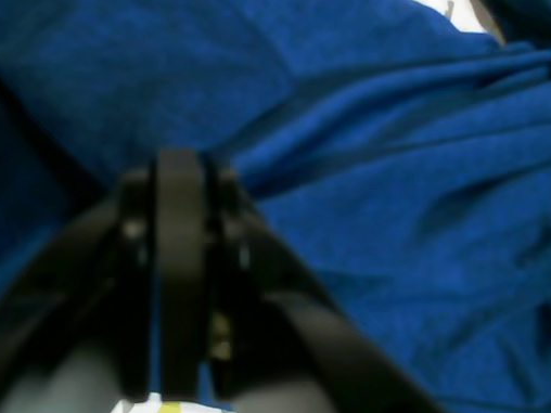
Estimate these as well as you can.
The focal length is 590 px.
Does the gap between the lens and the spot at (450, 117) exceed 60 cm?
no

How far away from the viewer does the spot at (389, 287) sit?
The depth is 24.8 cm.

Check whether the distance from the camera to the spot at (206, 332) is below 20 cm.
yes

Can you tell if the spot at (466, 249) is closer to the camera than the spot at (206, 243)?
no

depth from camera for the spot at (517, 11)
Roughly 33.0 cm from the viewpoint.

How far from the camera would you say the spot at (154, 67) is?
The spot at (154, 67) sits about 21.1 cm away.

